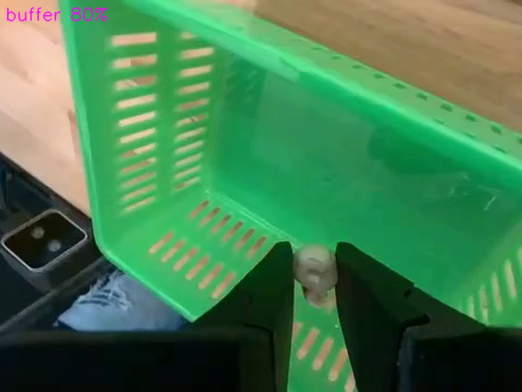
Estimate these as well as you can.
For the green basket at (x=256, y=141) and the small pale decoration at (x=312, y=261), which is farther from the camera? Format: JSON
{"estimate": "green basket"}
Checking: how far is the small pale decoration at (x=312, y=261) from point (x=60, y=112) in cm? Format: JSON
{"estimate_cm": 20.5}
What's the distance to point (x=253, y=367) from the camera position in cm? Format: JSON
{"estimate_cm": 4.4}
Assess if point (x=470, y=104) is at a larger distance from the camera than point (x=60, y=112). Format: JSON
{"estimate": false}
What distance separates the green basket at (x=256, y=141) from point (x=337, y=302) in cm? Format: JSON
{"estimate_cm": 7.9}
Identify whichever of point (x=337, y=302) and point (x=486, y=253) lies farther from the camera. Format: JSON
{"estimate": "point (x=486, y=253)"}
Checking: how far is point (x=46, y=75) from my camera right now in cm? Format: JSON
{"estimate_cm": 21.8}
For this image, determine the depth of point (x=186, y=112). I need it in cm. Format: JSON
{"estimate_cm": 14.3}
